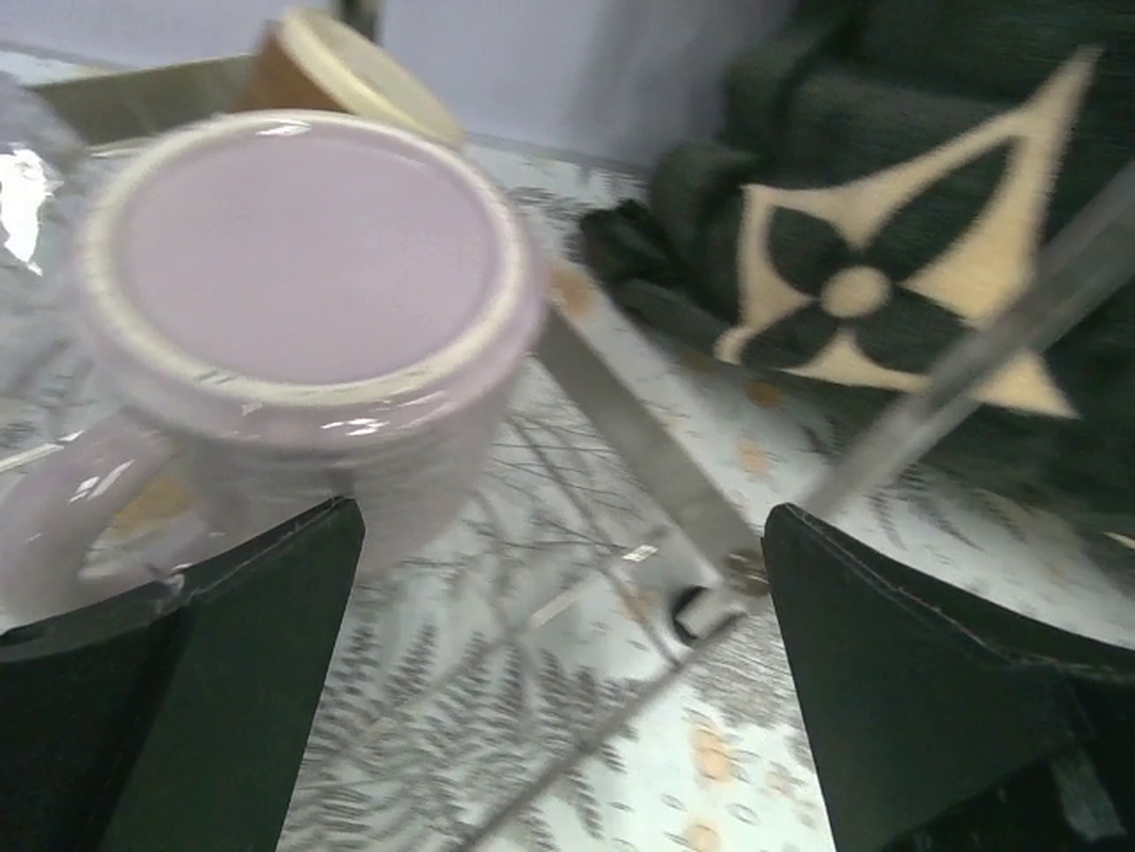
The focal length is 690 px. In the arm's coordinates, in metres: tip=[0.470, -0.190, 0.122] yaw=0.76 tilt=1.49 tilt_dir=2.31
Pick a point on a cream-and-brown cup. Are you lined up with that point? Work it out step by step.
Cream-and-brown cup: at (346, 63)
Going straight down, the gripper lands at: (474, 669)
Offset right in the image ≈ -0.066 m
Offset up in the image ≈ 0.124 m
Image right, in the arm's axes = (cos(yaw), sin(yaw)) = (cos(0.76), sin(0.76)) = (0.725, 0.689)
Image up, in the arm's axes = (-sin(yaw), cos(yaw)) = (-0.689, 0.725)
Move = offset right × image right + offset up × image up = -0.066 × (0.725, 0.689) + 0.124 × (-0.689, 0.725) = (-0.133, 0.044) m
Target = tip + move = (0.470, -0.190) + (-0.133, 0.044) = (0.337, -0.146) m
Distance to move = √((-0.133)² + 0.044²) = 0.140 m
Lined up (within 0.02 m)? 0.140 ≥ 0.02, so no
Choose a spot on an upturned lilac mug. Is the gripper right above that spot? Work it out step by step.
Upturned lilac mug: at (309, 302)
Going straight down, the gripper lands at: (474, 669)
Offset right in the image ≈ -0.057 m
Offset up in the image ≈ 0.032 m
Image right, in the arm's axes = (cos(yaw), sin(yaw)) = (cos(0.76), sin(0.76)) = (0.725, 0.689)
Image up, in the arm's axes = (-sin(yaw), cos(yaw)) = (-0.689, 0.725)
Move = offset right × image right + offset up × image up = -0.057 × (0.725, 0.689) + 0.032 × (-0.689, 0.725) = (-0.063, -0.016) m
Target = tip + move = (0.470, -0.190) + (-0.063, -0.016) = (0.407, -0.206) m
Distance to move = √((-0.063)² + (-0.016)²) = 0.065 m
Lined up (within 0.02 m)? 0.065 ≥ 0.02, so no
